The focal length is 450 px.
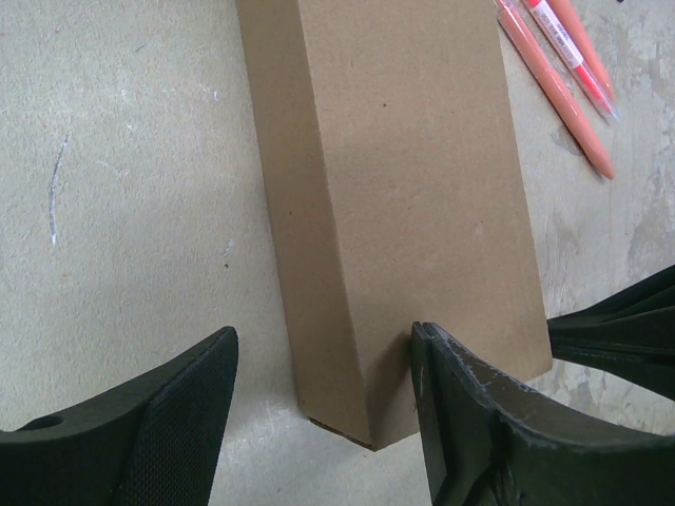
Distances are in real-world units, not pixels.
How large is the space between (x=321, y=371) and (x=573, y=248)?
0.661ft

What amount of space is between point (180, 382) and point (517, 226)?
0.138 m

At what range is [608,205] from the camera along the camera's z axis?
304 mm

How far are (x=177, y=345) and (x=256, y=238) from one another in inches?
1.92

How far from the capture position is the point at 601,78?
0.295 meters

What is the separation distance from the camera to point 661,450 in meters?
0.039

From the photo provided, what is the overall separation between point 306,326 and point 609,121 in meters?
0.276

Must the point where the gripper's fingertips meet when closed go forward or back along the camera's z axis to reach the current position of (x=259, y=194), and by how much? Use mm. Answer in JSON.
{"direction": "forward", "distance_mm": 33}

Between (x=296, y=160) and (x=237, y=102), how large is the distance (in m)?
0.045

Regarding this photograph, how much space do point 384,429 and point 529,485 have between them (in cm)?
8.4

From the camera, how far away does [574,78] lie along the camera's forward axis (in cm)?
29.3

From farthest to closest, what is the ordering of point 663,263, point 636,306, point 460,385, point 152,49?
point 663,263
point 636,306
point 152,49
point 460,385

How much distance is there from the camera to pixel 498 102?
0.179 metres

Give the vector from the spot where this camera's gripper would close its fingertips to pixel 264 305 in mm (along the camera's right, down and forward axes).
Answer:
(-26, -5, 31)

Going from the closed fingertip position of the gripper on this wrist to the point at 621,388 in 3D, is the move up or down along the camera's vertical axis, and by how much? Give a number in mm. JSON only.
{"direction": "down", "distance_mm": 66}

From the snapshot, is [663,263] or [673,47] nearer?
[663,263]

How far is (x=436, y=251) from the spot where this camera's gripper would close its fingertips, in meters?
0.046

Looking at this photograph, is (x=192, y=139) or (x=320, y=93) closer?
(x=320, y=93)

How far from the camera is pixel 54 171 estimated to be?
14.8 centimetres

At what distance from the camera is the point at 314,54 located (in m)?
0.141

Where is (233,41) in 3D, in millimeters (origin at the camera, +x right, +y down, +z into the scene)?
(-41, -84, 180)

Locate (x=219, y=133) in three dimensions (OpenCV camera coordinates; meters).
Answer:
(-0.045, -0.046, 0.175)

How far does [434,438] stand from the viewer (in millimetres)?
129

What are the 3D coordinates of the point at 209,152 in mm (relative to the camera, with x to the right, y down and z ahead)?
(-48, -38, 173)

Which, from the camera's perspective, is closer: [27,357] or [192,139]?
[27,357]

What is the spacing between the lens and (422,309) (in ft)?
0.500

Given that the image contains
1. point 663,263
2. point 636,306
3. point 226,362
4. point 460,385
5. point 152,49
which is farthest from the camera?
point 663,263
